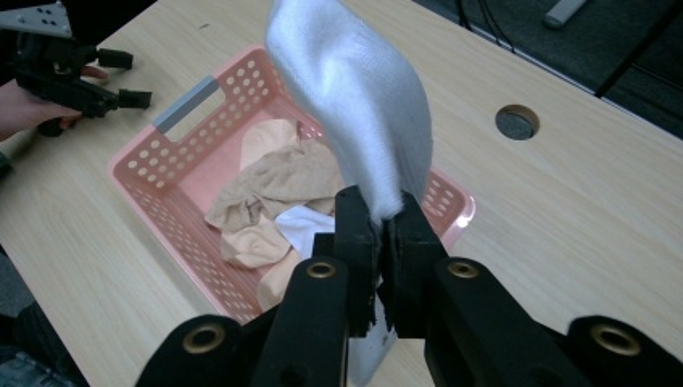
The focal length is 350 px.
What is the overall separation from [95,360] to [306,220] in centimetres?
25.8

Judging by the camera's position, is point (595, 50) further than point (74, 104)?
Yes

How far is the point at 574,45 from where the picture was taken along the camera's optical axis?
1.18 meters

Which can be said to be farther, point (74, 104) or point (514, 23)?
point (514, 23)

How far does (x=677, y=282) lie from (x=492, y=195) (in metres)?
0.18

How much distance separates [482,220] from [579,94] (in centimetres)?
20.3

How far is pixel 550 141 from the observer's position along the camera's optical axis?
392 mm

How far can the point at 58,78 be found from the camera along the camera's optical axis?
39.8 centimetres

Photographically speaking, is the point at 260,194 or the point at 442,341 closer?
the point at 442,341

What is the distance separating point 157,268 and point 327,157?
0.22 metres

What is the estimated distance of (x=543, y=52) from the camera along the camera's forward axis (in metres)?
1.18

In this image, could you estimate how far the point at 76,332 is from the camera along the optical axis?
365 millimetres

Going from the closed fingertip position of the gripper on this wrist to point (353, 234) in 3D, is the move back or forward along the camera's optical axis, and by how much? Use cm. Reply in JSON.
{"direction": "back", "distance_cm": 2.9}

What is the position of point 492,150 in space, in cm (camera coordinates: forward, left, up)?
(39.5, -17.2, 4.9)

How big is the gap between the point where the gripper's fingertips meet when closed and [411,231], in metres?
0.03

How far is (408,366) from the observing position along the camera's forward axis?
0.32m

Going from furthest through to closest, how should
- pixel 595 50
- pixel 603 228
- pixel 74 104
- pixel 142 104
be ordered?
pixel 595 50
pixel 142 104
pixel 74 104
pixel 603 228

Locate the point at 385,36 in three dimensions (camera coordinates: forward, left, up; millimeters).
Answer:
(473, -62, 214)

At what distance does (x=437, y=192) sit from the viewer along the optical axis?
32.1cm

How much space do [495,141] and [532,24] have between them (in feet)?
3.65

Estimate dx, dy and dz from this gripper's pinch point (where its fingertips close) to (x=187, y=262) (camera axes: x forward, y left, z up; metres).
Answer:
(0.185, 0.139, -0.049)

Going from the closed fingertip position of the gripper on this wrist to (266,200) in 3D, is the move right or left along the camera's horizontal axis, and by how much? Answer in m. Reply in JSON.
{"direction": "left", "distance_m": 0.087}

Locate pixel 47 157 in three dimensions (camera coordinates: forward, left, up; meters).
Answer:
(0.457, 0.385, 0.049)

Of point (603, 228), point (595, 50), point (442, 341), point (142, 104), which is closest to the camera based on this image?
point (442, 341)

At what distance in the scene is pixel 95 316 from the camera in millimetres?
369

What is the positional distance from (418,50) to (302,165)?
0.23m

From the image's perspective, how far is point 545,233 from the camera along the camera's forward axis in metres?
0.35
